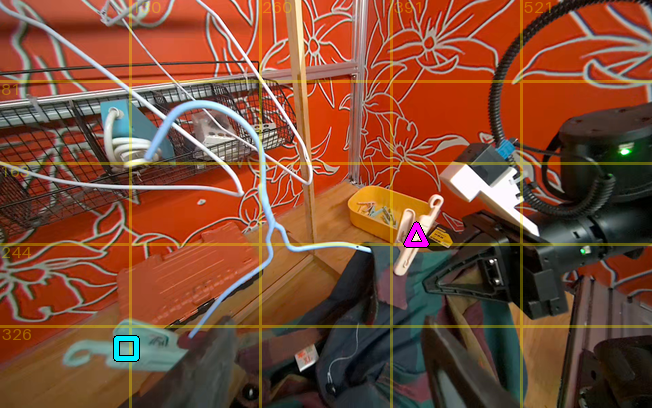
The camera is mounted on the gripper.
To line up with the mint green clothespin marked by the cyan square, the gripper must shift left.
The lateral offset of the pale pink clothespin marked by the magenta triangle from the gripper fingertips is 3.1 inches right.
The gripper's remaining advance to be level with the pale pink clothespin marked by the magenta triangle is 4.2 inches.
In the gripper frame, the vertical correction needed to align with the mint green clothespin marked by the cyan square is 2.2 inches down.
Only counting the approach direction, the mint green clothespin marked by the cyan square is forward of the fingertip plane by 1.0 inches.
